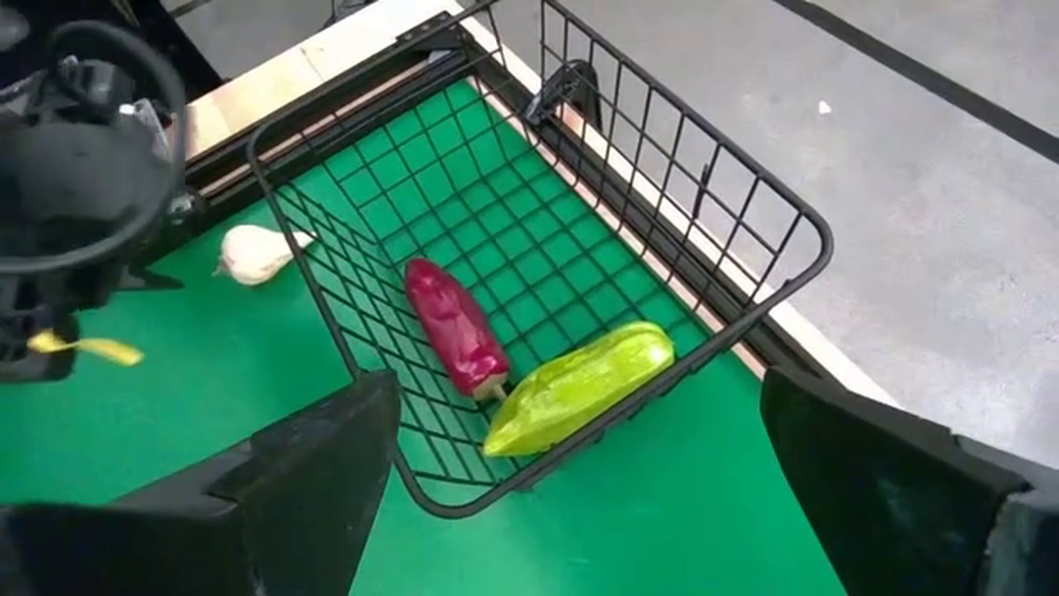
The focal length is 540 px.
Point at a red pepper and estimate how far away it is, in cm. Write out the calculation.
Location: (450, 313)
Opposite edges: (430, 342), (482, 314)
Apparent size = sqrt((482 - 430)^2 + (342 - 314)^2) = 59 px
True size: about 4.0 cm
Depth = focal length * true size / apparent size = 540 * 4.0 / 59 = 36.6 cm
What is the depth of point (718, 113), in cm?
149.6
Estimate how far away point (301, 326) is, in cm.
42.6
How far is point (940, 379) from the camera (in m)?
1.090
